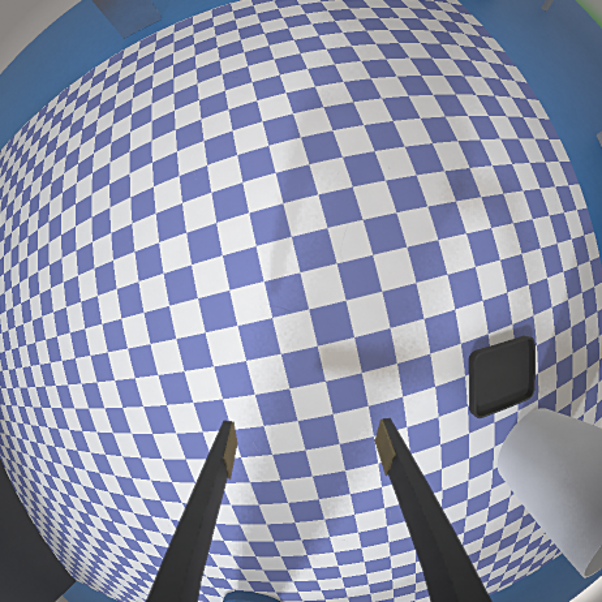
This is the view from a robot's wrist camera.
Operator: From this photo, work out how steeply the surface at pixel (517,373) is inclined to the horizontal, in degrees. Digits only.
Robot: 0
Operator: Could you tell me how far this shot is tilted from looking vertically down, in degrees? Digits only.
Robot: 4
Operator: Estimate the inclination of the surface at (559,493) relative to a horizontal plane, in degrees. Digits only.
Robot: 88
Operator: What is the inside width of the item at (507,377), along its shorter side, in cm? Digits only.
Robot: 6
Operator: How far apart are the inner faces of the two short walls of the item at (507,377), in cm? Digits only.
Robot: 7
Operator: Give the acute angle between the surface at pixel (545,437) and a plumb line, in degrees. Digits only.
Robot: 4
